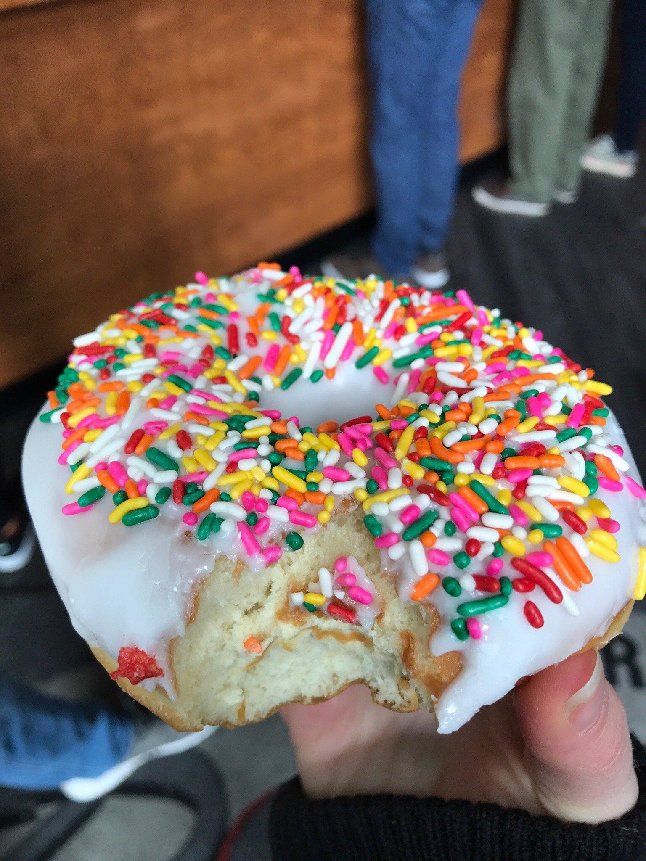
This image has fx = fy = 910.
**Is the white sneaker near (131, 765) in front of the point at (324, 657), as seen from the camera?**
No.

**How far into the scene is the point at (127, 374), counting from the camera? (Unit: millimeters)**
Approximately 888 millimeters.

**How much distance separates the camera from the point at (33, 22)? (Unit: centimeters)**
I'd estimate 142.1 centimeters.

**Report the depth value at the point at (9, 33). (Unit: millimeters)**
Somewhere near 1405 millimeters.

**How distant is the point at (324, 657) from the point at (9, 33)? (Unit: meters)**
Straight line: 1.114 meters.

